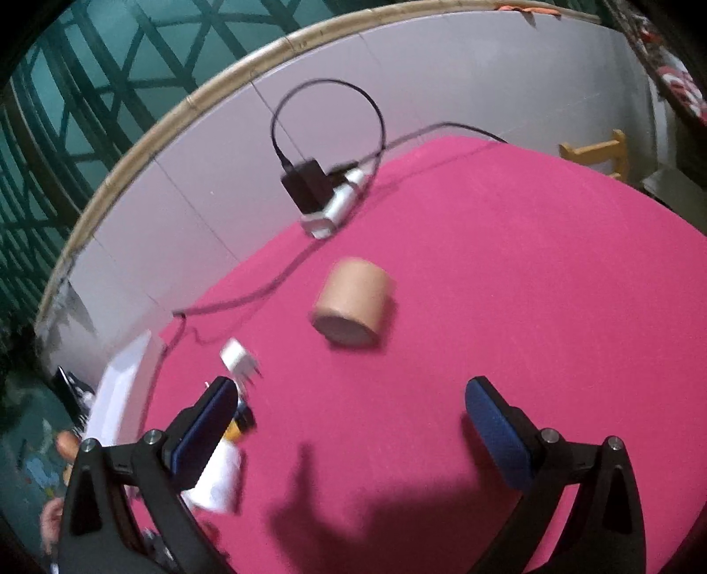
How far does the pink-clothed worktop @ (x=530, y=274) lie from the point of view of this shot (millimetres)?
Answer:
about 167 millimetres
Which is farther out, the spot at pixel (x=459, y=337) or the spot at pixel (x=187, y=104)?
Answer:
the spot at pixel (x=187, y=104)
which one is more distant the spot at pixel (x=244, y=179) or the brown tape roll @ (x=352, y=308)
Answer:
the spot at pixel (x=244, y=179)
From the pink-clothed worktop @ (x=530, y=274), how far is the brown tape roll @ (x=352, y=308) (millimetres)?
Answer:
about 133 millimetres
